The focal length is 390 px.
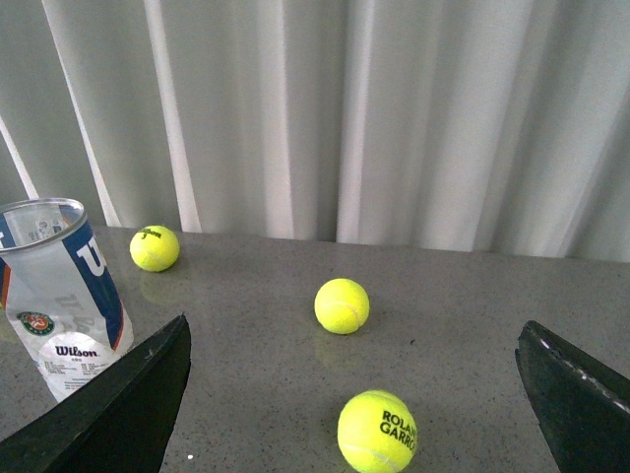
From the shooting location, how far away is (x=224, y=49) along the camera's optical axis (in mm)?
567

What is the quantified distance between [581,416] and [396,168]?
584 millimetres

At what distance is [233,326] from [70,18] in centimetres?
47.8

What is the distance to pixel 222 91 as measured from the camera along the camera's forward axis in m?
0.600

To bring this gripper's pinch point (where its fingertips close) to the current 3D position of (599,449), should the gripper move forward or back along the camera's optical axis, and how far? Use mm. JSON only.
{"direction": "back", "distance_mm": 26}

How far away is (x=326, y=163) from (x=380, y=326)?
11.56 inches

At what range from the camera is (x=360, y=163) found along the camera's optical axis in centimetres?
60.7

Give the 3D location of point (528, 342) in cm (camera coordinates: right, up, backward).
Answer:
(5.2, -2.5, -9.6)

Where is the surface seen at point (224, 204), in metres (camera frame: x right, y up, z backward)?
(-0.162, 0.066, -0.703)

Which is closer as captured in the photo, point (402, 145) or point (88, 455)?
point (88, 455)

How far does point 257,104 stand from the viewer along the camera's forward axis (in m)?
0.601

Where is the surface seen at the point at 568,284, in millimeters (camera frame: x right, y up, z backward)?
(390, -66, -599)

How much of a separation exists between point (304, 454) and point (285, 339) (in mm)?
151

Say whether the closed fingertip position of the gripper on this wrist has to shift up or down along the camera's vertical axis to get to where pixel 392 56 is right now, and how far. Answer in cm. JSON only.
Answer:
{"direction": "up", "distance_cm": 27.5}

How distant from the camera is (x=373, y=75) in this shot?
0.538 m

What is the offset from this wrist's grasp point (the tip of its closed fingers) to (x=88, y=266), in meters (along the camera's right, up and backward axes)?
(-0.181, 0.003, -0.196)

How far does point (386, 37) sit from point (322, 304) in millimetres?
358

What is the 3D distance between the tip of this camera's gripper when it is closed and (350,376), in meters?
0.361

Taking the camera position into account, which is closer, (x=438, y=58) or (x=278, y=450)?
(x=278, y=450)

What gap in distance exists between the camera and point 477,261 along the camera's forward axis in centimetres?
65.4

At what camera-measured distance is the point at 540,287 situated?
0.593 meters

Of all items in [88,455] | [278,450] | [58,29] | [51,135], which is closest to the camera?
[88,455]

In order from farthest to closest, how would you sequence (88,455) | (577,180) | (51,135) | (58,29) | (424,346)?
(51,135) > (577,180) > (58,29) > (424,346) > (88,455)

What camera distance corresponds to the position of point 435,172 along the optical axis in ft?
2.092

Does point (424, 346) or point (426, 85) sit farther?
point (426, 85)

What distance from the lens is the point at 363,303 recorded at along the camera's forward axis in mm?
480

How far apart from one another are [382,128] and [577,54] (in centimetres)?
27.9
